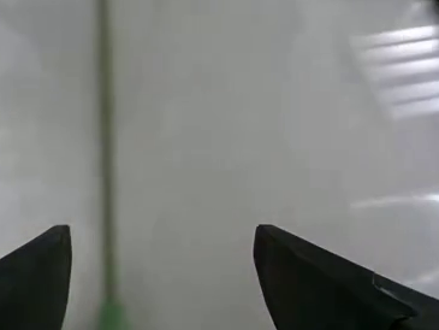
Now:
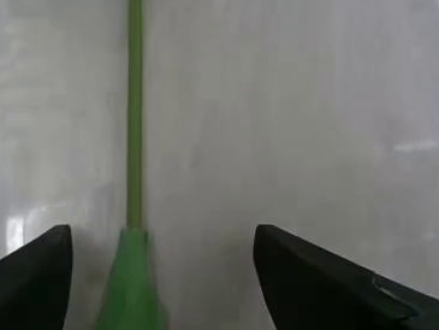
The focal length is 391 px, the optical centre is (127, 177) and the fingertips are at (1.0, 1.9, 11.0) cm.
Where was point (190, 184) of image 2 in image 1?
[162, 252]
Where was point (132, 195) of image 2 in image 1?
[107, 268]
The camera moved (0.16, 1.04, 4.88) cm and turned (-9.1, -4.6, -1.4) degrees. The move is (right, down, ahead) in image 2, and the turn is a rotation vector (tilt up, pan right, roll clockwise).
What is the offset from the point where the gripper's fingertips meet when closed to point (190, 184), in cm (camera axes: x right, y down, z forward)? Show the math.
In image 1: (162, 252)
Lens distortion: small
Without the rotation = (162, 252) rotated by (9.1, 4.6, 1.4) degrees = (192, 191)
Parallax in y = 191 - 184 = 7 px, too small to triangulate
Depth ≈ 11.8 cm
Right of the camera = (x - centre x) · depth / focal length = (190 - 127) · 11.8 / 391 = 1.9 cm
Down from the camera = (y - centre y) · depth / focal length = (184 - 177) · 11.8 / 391 = 0.2 cm
From the fingertips = (right, down, depth) - fingertips = (1.9, 0.2, 11.8) - (1.0, 1.9, 11.0) = (0.9, -1.7, 0.8) cm
If I closed now, would that point be between the fingertips? maybe
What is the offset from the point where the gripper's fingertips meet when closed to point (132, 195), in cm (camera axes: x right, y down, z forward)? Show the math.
In image 1: (107, 268)
Lens distortion: small
Without the rotation = (107, 268) rotated by (9.1, 4.6, 1.4) degrees = (137, 204)
Parallax in y = 204 - 195 = 9 px, too small to triangulate
Depth ≈ 11.8 cm
Right of the camera = (x - centre x) · depth / focal length = (132 - 127) · 11.8 / 391 = 0.2 cm
Down from the camera = (y - centre y) · depth / focal length = (195 - 177) · 11.8 / 391 = 0.5 cm
From the fingertips = (right, down, depth) - fingertips = (0.2, 0.5, 11.8) - (1.0, 1.9, 11.0) = (-0.8, -1.4, 0.8) cm
If I closed now, would that point be between the fingertips? maybe
